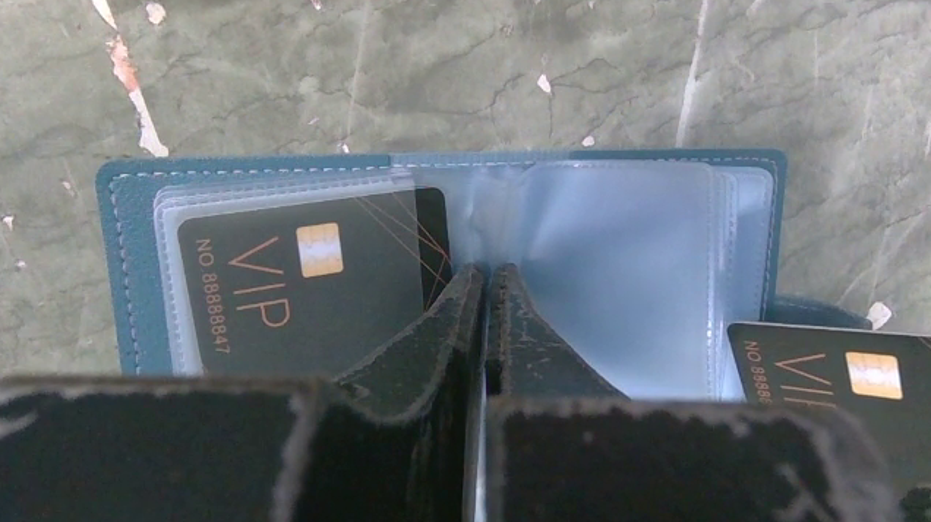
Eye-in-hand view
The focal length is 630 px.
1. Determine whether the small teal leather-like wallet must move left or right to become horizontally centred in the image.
right
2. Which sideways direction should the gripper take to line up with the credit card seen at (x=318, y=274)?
left
